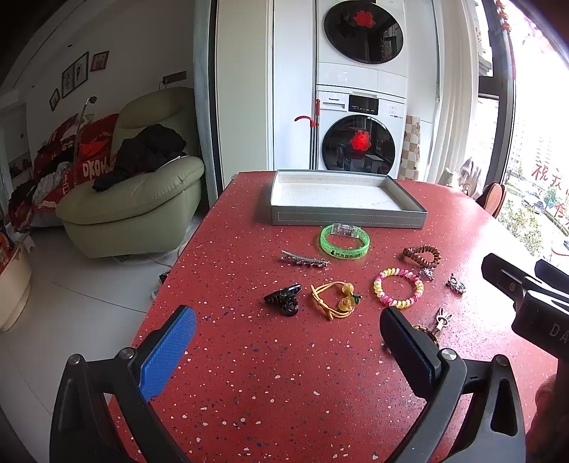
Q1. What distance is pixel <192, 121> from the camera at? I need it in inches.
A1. Pixel <192, 121> sits about 48.0 inches away.

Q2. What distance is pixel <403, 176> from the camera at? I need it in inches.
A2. Pixel <403, 176> sits about 54.0 inches away.

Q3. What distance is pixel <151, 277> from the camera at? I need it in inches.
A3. Pixel <151, 277> sits about 39.6 inches away.

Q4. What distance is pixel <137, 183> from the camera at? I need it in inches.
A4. Pixel <137, 183> sits about 32.6 inches away.

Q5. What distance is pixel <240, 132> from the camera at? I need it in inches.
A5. Pixel <240, 132> sits about 39.0 inches away.

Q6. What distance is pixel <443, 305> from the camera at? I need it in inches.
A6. Pixel <443, 305> sits about 8.5 inches away.

